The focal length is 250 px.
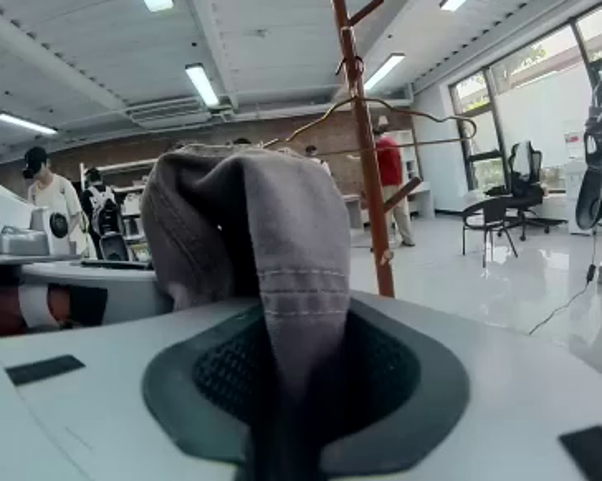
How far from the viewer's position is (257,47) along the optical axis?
2483mm

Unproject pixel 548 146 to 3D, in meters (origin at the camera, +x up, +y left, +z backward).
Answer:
(1.026, -3.370, -2.326)

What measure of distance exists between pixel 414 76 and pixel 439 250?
11.366 feet

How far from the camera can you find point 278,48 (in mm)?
2590

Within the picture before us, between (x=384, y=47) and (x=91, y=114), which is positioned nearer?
(x=384, y=47)

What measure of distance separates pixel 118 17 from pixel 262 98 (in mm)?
2757

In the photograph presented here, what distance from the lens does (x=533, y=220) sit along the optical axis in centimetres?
265.0

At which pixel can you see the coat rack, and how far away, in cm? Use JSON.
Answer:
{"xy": [359, 133], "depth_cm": 43.2}

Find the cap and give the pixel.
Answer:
[250,215]

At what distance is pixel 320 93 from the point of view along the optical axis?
3.97 meters

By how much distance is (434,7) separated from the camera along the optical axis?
1.79 metres

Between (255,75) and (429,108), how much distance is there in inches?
134.99

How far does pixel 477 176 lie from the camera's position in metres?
3.89

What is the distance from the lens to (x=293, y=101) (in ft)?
13.54

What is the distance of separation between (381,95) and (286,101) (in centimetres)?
192.7

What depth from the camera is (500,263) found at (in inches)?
86.77

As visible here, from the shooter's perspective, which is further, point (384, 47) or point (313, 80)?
point (313, 80)

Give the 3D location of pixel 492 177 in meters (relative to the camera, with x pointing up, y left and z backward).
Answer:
(0.903, -3.324, -3.571)

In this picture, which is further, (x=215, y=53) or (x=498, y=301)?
(x=215, y=53)
